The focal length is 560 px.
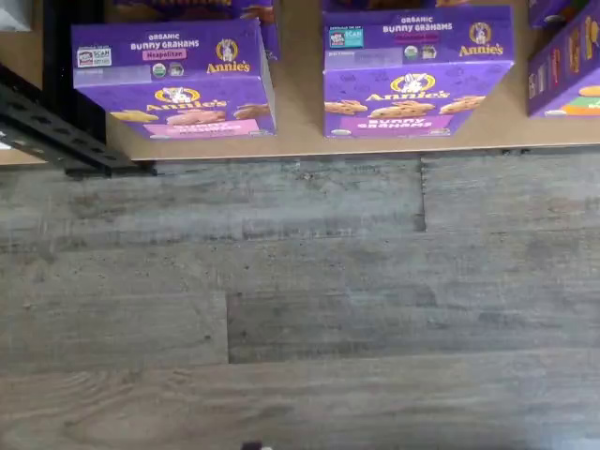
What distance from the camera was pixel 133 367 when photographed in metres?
0.66

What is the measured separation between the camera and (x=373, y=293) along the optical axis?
0.66 metres

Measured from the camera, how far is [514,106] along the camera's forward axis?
1.990ft

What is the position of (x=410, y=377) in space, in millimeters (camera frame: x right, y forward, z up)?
(117, 650, -163)

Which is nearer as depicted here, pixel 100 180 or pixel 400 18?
pixel 400 18

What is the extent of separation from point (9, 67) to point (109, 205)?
0.18 metres

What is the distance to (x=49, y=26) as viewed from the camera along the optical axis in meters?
0.56

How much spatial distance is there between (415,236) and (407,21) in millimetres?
304

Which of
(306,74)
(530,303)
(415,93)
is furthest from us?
(530,303)

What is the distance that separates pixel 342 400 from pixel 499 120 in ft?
1.17

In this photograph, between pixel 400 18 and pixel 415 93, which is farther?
pixel 415 93

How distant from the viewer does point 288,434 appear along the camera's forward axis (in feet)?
2.13

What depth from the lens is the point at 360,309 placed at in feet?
2.16

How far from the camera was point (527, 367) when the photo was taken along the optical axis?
0.65 meters

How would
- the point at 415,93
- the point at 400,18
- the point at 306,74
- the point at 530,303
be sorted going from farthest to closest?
the point at 530,303, the point at 306,74, the point at 415,93, the point at 400,18

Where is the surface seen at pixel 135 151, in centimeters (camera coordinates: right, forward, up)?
(-18.6, 61.3, 9.0)

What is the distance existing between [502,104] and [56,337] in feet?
1.87

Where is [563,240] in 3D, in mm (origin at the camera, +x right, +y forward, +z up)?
(298, 662, -6)

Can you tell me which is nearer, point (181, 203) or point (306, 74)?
point (306, 74)

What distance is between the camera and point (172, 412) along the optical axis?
0.66 meters

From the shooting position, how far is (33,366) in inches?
26.25

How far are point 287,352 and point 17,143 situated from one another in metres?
0.36

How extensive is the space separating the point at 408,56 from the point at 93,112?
342mm
